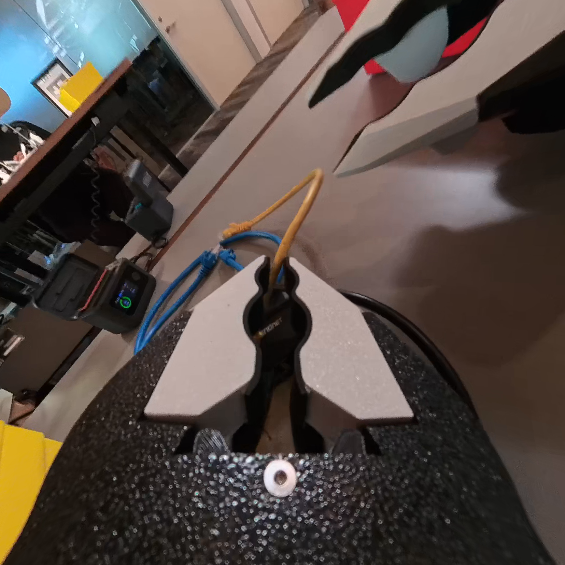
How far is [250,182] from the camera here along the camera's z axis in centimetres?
36.1

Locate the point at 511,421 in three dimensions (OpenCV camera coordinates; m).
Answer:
(0.090, 0.055, 0.109)

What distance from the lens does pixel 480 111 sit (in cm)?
11.2

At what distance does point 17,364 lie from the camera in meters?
0.409

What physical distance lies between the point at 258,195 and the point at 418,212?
0.193m

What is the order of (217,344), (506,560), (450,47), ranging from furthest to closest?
(450,47) → (217,344) → (506,560)

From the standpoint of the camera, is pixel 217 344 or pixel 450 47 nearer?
pixel 217 344

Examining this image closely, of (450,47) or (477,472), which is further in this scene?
(450,47)

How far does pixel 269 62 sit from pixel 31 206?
3523 millimetres

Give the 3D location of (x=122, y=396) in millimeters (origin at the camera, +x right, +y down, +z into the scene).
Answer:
(-39, 28, 66)

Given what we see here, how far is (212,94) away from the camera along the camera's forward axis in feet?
11.878

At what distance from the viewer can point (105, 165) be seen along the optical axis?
10.471 feet

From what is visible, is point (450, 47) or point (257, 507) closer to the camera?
point (257, 507)

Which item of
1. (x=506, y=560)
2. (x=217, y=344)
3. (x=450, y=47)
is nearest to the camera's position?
(x=506, y=560)

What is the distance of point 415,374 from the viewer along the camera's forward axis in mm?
74

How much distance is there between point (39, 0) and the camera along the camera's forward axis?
8.212 feet

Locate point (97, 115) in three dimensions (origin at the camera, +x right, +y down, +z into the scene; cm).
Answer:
(-86.9, -78.0, 128.3)

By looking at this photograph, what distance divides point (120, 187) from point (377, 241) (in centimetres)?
202.5

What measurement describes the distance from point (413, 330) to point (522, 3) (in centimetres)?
12.6

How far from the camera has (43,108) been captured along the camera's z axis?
2.690 meters

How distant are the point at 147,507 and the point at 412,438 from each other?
53 mm

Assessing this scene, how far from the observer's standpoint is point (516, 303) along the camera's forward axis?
131 mm

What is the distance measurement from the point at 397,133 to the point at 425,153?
0.366 feet
